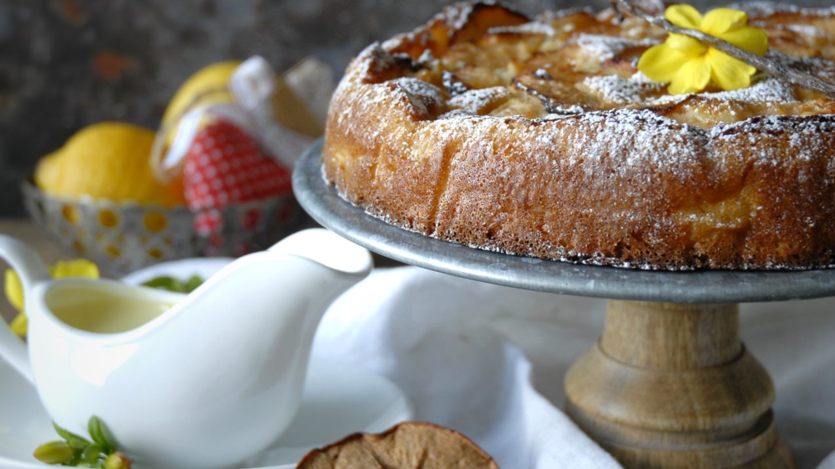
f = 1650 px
| the yellow lemon at (107, 167) long side | 3 inches |
| nearer item, the twig on cake vs the yellow lemon at (107, 167) | the twig on cake |
| the small yellow flower at (700, 56) tip-to-tip length | 2 inches |
